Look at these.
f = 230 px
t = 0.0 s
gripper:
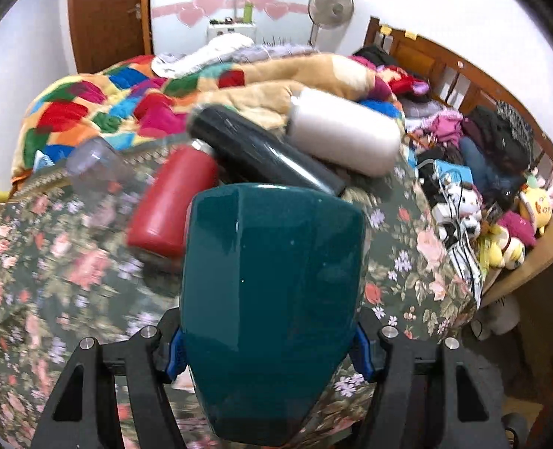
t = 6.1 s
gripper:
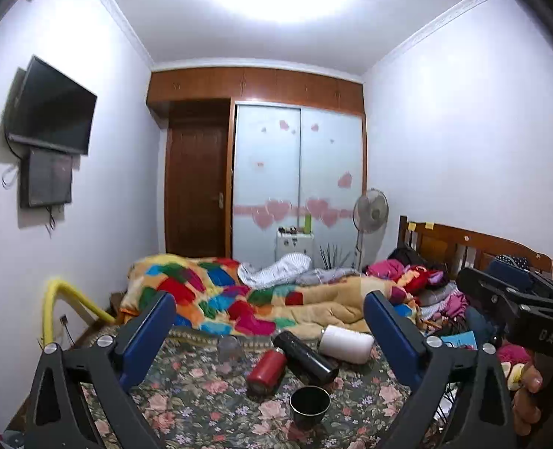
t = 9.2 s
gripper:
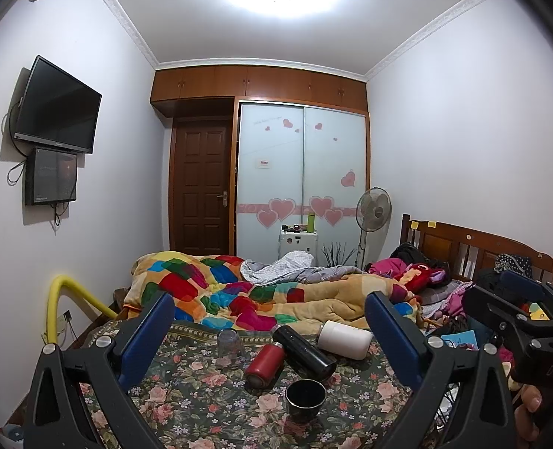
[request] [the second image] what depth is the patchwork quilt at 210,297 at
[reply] Depth: 101.7 cm.
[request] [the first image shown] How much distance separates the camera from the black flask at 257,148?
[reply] Approximately 20.5 cm.
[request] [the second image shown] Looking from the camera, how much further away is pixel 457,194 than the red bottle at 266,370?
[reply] The gap is 74.0 cm.
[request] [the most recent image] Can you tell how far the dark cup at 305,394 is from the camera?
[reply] I'd estimate 34.0 cm.
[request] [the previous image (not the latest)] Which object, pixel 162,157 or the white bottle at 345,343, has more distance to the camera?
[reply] The more distant is pixel 162,157.
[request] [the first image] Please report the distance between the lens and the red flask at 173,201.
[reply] Approximately 16.5 cm.
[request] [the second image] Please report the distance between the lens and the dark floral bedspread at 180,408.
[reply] Approximately 32.2 cm.
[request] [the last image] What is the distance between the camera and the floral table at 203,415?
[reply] That's 31.2 cm.
